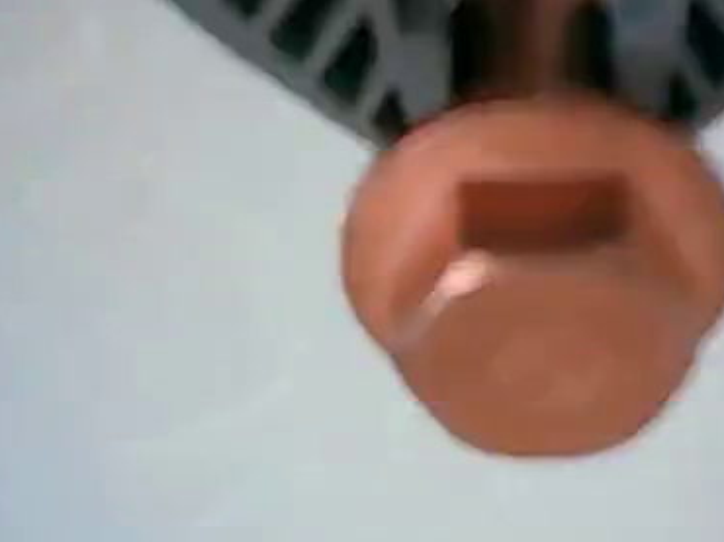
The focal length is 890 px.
(1) More than 20 inches between the camera and the spot at pixel column 159, row 445?
Solution: No.
(2) What is the depth value of the spot at pixel column 335, row 390? I need it in inches.
Solution: 11.3 inches.
(3) Compute the depth of the spot at pixel column 404, row 466 in camera coordinates. I need it in inches.
Solution: 11.0 inches.
